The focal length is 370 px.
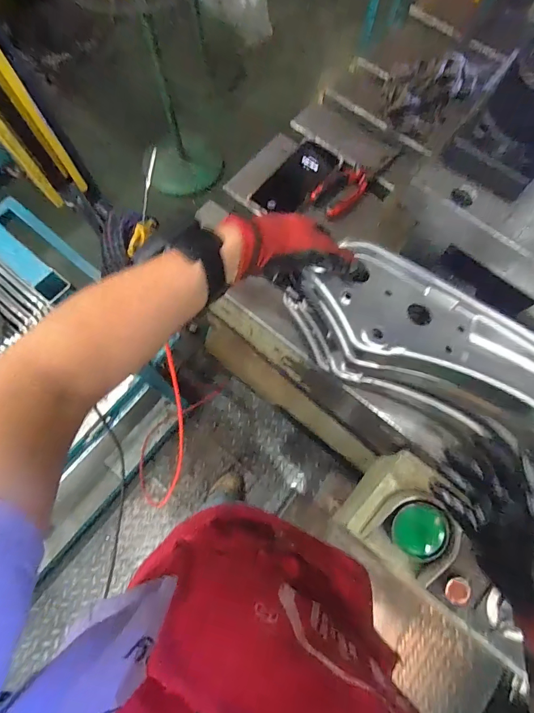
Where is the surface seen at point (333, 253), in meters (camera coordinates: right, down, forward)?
(0.063, -0.098, 0.352)

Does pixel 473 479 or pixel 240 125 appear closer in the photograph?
pixel 473 479

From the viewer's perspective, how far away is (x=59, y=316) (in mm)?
252

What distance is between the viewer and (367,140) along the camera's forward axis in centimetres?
66.5

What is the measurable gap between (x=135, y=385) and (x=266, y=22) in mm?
2334

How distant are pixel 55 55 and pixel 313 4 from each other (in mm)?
1473

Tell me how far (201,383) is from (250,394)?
31.7cm

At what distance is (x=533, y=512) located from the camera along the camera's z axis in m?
0.29

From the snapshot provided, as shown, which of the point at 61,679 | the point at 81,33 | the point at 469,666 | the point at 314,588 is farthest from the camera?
the point at 81,33

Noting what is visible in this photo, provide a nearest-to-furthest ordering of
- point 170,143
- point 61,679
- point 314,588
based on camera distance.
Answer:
point 61,679
point 314,588
point 170,143

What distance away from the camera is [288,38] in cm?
218.9

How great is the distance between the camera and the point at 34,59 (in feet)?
6.30

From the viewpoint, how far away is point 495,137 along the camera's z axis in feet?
1.05

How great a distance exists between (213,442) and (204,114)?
211.3 cm

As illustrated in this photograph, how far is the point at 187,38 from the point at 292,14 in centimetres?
63.3

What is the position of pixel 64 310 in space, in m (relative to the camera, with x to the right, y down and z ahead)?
(-0.140, -0.032, 0.256)

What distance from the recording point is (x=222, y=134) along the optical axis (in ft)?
7.94

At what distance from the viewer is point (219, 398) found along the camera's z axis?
131.7 centimetres

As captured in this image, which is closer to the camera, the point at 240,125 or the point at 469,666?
the point at 469,666

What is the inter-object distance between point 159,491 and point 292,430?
492 millimetres

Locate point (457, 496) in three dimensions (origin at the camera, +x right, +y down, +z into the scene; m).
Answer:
(0.198, 0.145, 0.383)

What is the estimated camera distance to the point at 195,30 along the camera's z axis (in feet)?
6.57

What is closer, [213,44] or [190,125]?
[213,44]
